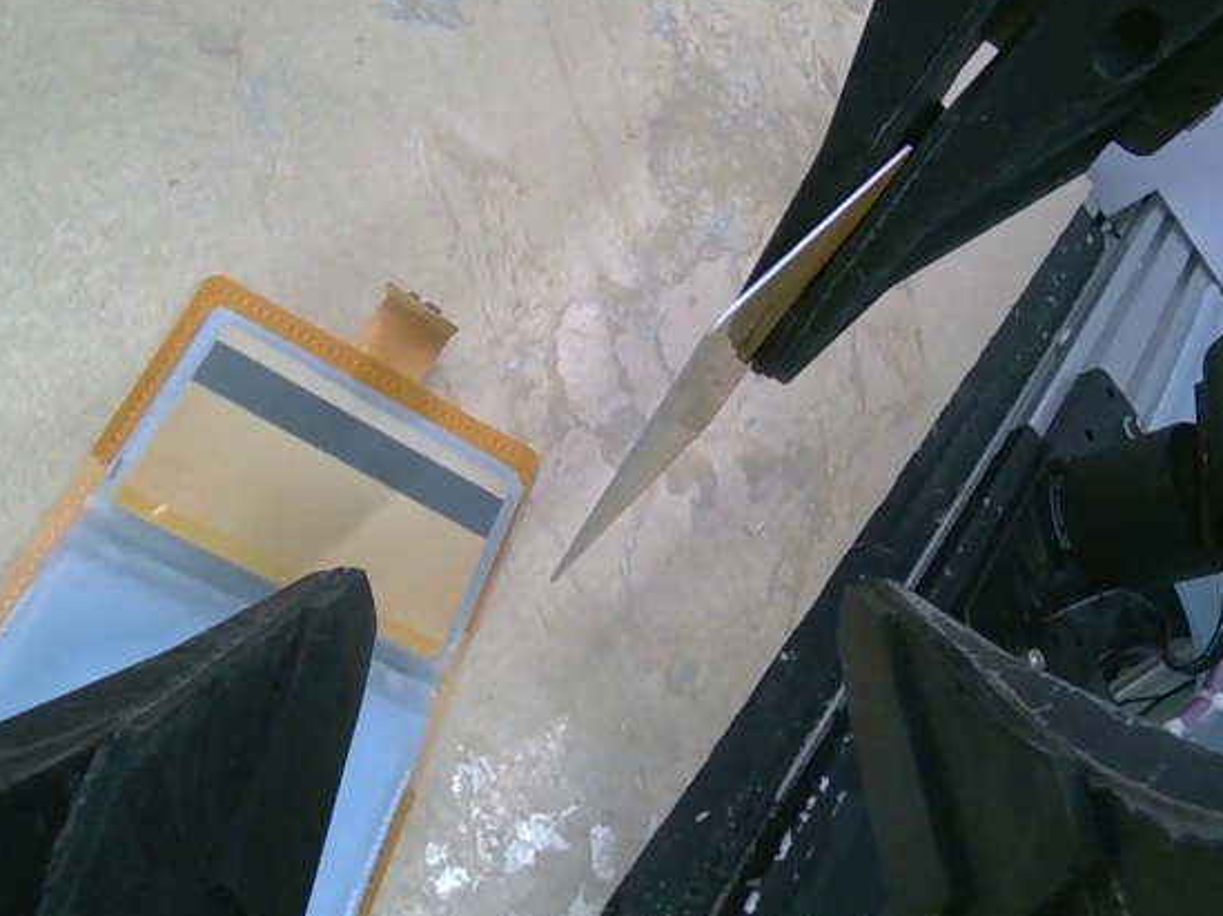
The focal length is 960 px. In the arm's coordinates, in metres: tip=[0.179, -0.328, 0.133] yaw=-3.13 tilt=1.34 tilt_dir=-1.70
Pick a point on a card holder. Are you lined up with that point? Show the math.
Card holder: pixel (281, 464)
Spot straight below the gripper: (364, 715)
Gap right in the image ≈ -0.032 m
Gap up in the image ≈ 0.056 m
Image right, in the arm's axes = (cos(yaw), sin(yaw)) = (cos(-3.13), sin(-3.13)) = (-1.000, -0.012)
Image up, in the arm's axes = (-sin(yaw), cos(yaw)) = (0.012, -1.000)
Move = gap right * image right + gap up * image up = -0.032 * (-1.000, -0.012) + 0.056 * (0.012, -1.000) = (0.033, -0.056) m
New position = tip + move = (0.179, -0.328) + (0.033, -0.056) = (0.212, -0.384) m
Length of the move = sqrt(0.033^2 + (-0.056)^2) = 0.065 m
Lined up (within 0.02 m)? 0.065 >= 0.02, so no
